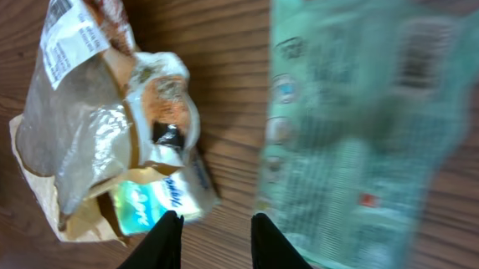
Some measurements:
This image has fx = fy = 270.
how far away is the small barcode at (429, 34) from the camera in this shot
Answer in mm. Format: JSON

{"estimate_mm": 109}

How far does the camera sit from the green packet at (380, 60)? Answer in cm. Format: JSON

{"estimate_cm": 11.9}

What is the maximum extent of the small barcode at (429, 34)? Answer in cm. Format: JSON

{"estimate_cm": 2.8}

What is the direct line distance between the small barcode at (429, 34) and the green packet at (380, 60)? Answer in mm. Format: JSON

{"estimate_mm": 19}

